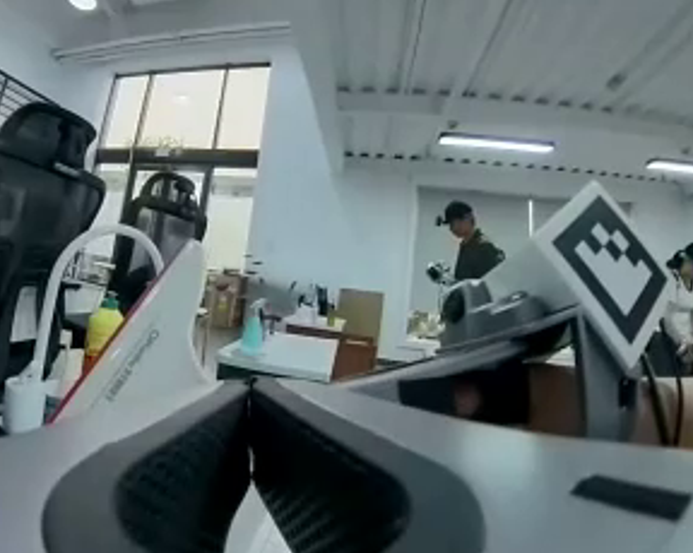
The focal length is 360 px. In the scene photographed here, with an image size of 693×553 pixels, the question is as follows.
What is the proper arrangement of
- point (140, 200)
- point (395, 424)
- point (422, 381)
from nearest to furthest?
point (395, 424), point (422, 381), point (140, 200)

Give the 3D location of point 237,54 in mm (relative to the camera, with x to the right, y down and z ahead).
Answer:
(-1610, -3539, 4874)

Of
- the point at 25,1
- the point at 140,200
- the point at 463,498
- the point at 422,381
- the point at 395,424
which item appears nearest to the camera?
the point at 463,498

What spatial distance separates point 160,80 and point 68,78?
1.827 meters

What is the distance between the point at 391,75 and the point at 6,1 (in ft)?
19.013

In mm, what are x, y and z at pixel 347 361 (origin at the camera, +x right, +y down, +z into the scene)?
(18, 589, 2549)

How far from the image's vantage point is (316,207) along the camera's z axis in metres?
4.976

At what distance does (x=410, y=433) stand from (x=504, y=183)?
5.553 metres

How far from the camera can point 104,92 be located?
4916mm

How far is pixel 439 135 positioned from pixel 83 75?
20.156 ft

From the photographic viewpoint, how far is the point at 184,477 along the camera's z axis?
76 millimetres

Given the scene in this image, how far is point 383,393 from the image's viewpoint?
0.430 ft

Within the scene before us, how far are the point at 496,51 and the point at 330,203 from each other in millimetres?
2929

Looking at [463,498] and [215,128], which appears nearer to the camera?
[463,498]

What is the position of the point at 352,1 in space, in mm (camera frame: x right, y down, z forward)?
(133, -1812, 2031)

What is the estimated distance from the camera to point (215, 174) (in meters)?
5.101

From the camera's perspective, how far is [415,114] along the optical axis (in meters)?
3.340

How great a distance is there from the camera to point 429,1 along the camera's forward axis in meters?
2.007

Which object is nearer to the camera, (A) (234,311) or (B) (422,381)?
(B) (422,381)

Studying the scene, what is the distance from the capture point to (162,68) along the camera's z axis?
194.59 inches

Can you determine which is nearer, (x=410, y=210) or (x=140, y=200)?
(x=140, y=200)

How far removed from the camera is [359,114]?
11.080 ft

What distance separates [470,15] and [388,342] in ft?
12.634
